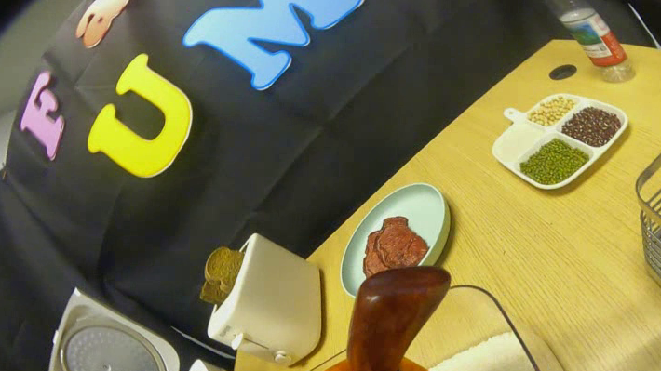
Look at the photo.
Q1. Tell me the distance from the viewpoint to the white toaster at [272, 307].
A1. around 0.406 m

Q2. Let me know the depth of the wooden spoon at [386, 330].
A2. around 0.081 m

Q3. What's the spatial distance between the white toaster at [272, 307] and the wooden spoon at [386, 330]?
A3. around 0.374 m

Q4. The spot at pixel [266, 76] is how far from the camera?
A4. around 0.638 m

Q5. Tell me the distance between the camera and the wooden table at [611, 312].
A5. around 0.129 m

